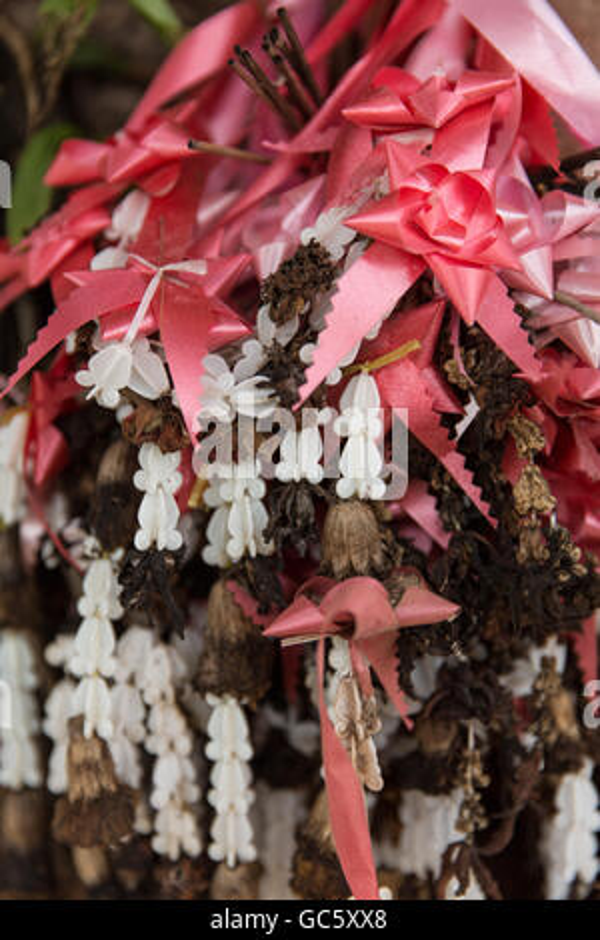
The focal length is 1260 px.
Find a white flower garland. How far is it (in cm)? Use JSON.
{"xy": [169, 759], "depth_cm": 42.1}
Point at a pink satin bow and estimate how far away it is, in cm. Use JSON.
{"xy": [369, 651], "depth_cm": 36.5}
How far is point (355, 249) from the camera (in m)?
0.369
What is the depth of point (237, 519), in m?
0.377
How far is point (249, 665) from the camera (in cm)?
40.2
